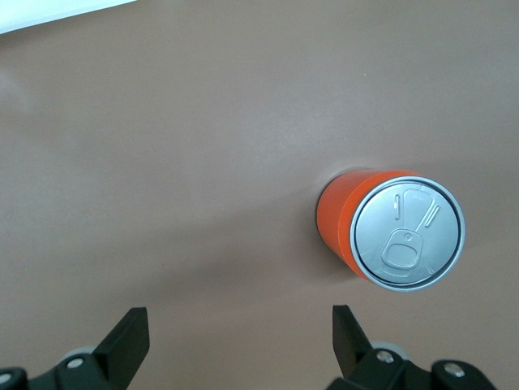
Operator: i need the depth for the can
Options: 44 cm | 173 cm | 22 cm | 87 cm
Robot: 44 cm
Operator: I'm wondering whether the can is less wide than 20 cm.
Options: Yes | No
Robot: Yes
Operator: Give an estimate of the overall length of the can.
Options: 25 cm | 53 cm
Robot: 25 cm
